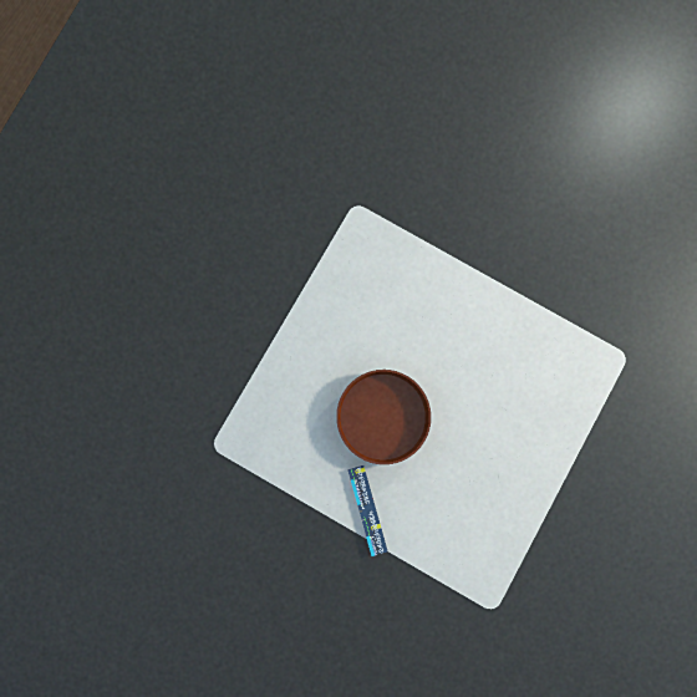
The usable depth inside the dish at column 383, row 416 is 19 mm.
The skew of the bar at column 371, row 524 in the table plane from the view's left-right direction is 74 degrees.
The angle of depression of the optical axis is 84 degrees.
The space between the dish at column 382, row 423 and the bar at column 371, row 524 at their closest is 8 mm.
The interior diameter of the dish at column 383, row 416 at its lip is 111 mm.
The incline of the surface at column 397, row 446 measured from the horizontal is 0 degrees.
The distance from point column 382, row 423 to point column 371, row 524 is 124 mm.
